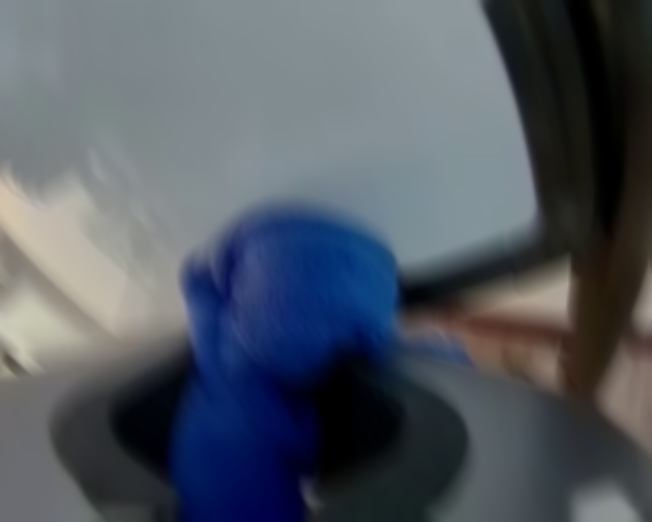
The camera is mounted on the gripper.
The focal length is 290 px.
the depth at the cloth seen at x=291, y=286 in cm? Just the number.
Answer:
7.6
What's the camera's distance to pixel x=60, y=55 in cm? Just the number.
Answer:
6.2
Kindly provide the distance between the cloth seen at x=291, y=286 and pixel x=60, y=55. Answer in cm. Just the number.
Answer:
12.3
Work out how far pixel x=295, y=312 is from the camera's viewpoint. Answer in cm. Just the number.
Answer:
7.6
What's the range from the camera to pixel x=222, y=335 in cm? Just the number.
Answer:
8.4
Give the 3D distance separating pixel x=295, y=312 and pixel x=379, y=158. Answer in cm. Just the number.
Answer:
5.1
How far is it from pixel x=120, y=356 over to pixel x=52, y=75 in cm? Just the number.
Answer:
10.1
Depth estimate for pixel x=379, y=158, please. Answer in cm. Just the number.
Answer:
8.6
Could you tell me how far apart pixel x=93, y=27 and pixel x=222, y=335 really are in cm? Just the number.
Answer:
11.1
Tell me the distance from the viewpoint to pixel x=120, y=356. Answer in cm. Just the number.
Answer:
7.2
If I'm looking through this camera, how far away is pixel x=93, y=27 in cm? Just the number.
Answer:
5.5
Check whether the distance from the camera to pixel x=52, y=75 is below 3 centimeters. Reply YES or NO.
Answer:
NO
